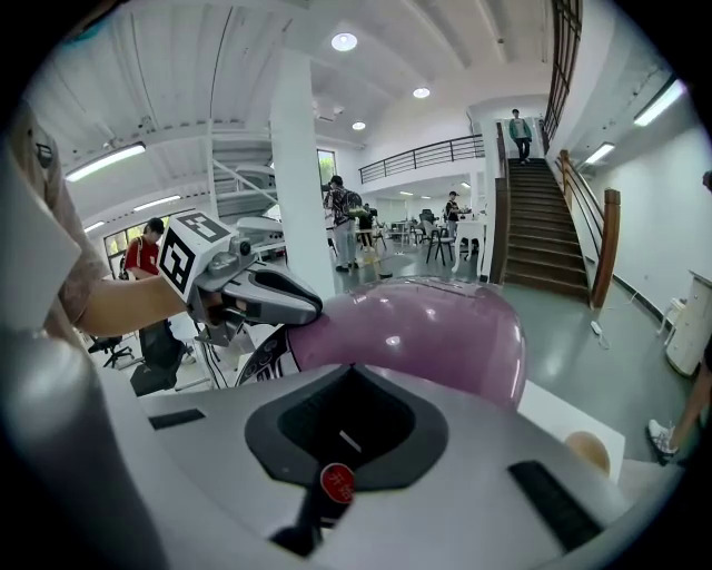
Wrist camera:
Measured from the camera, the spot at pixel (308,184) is 1037 mm away.
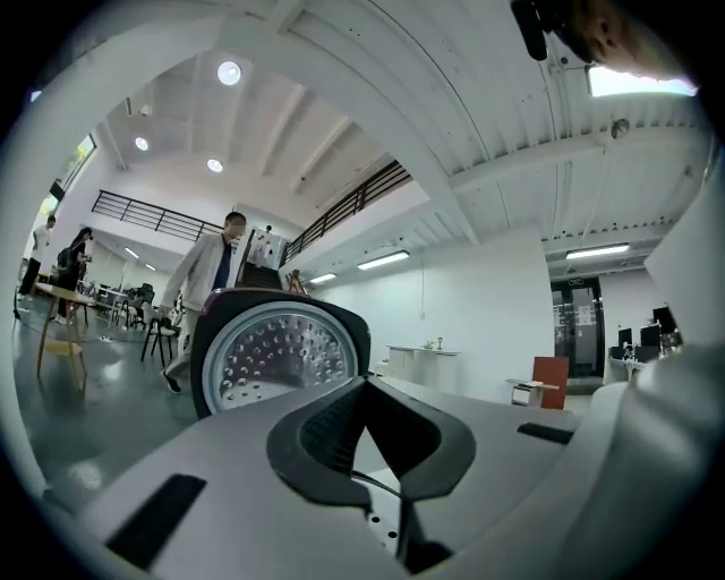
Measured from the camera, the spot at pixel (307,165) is 5059 mm away.
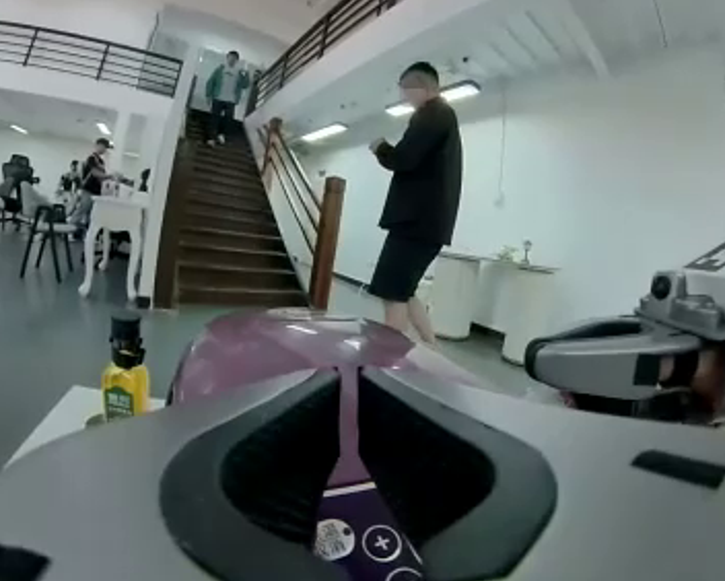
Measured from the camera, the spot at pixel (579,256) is 2275 mm away.
